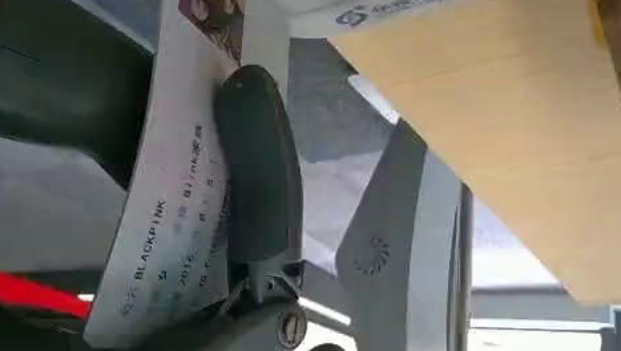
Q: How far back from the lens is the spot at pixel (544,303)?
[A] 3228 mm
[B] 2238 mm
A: [A]
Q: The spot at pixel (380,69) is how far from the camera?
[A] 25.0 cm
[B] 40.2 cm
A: [A]
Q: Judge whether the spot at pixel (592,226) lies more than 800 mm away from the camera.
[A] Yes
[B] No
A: [B]
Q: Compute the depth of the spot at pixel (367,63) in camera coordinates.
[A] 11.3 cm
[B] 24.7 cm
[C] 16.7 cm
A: [B]
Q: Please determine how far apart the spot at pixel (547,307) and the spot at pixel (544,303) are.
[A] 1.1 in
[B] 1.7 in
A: [A]
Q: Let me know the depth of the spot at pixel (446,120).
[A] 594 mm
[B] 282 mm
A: [B]
